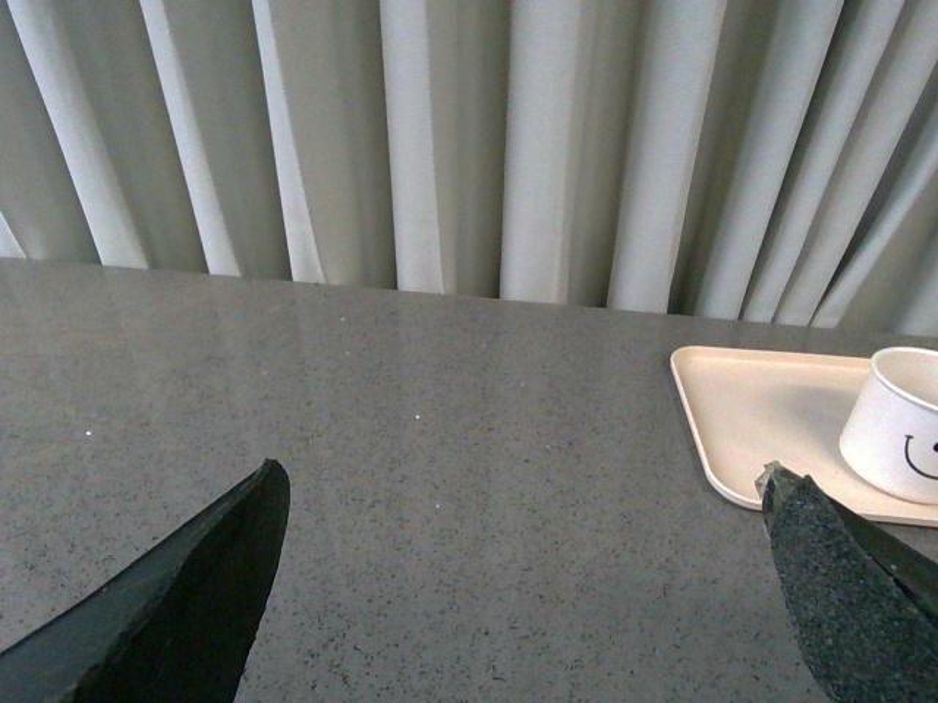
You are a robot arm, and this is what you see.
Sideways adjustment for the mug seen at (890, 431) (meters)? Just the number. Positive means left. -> -0.287
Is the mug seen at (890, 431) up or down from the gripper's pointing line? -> down
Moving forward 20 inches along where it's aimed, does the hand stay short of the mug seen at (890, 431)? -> no
